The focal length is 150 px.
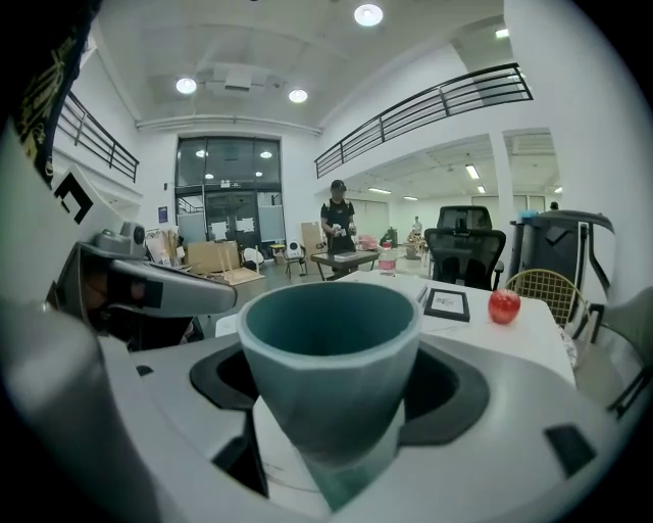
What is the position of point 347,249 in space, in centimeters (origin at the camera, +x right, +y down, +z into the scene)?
(21.8, -11.3, 206.4)

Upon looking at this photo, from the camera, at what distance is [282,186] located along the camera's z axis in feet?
16.227

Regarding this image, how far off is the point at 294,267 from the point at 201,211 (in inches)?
132.87

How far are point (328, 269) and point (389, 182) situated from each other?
11.367 feet

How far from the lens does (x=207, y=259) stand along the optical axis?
3.647m

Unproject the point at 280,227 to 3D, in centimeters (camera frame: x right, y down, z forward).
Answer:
(-182.0, -109.8, 528.3)

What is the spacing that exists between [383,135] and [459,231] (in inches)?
134.72

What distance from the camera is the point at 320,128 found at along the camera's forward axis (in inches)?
188.28

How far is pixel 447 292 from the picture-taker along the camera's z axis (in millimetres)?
401

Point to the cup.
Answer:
(333, 358)

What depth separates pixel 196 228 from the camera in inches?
147.57

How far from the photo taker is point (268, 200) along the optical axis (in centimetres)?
493.9

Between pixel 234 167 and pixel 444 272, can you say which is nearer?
pixel 444 272

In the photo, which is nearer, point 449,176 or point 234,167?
point 449,176

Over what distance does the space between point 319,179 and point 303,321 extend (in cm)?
591.3

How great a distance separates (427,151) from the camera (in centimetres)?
225.8

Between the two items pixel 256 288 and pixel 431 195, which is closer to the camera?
pixel 256 288

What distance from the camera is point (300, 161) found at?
16.503 feet
